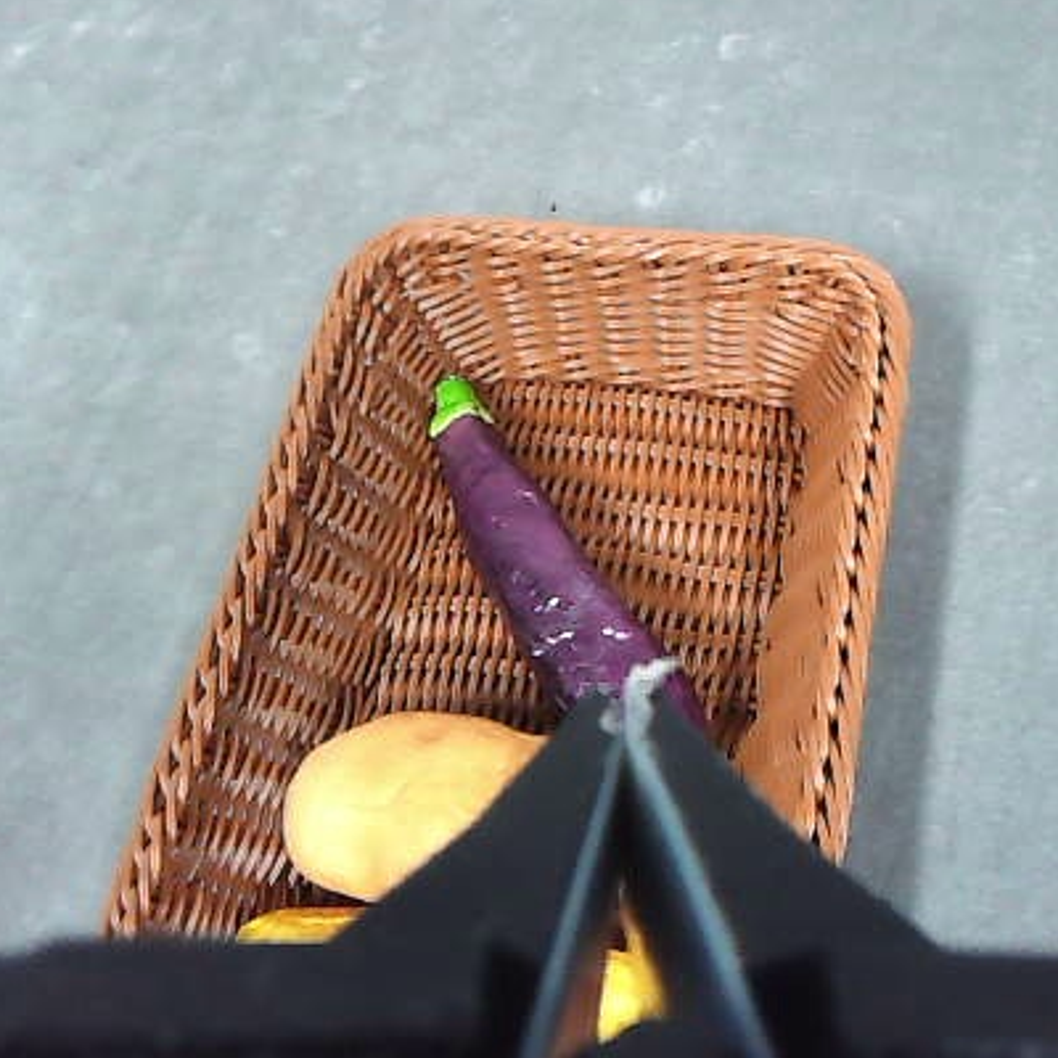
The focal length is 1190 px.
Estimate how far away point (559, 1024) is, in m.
0.08
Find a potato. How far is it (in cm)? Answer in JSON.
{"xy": [411, 800], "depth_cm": 31.4}
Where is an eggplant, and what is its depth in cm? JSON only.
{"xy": [535, 562], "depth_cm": 36.4}
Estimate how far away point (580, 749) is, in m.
0.11
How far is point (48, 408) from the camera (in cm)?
47.5
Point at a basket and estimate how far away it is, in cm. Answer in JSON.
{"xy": [855, 517], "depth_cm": 35.0}
